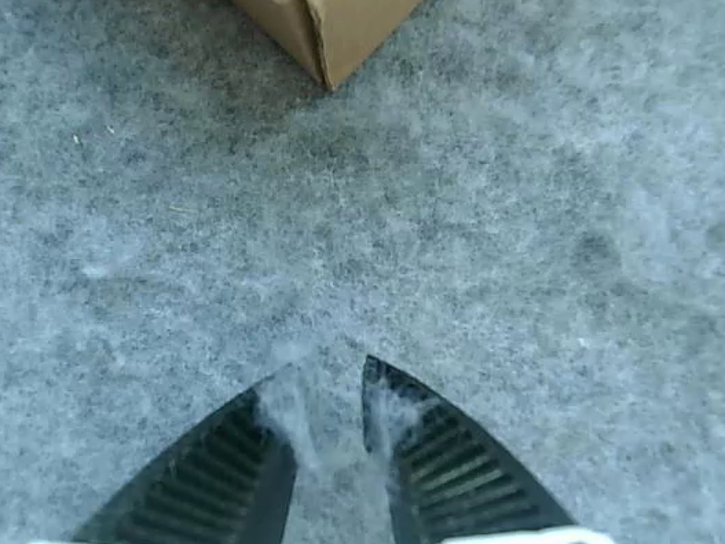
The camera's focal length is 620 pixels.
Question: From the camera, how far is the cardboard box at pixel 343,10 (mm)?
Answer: 114

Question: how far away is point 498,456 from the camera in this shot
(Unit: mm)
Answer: 101

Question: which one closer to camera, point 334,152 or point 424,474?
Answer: point 424,474

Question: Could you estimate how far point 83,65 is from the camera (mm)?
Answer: 145

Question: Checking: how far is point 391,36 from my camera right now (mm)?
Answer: 142

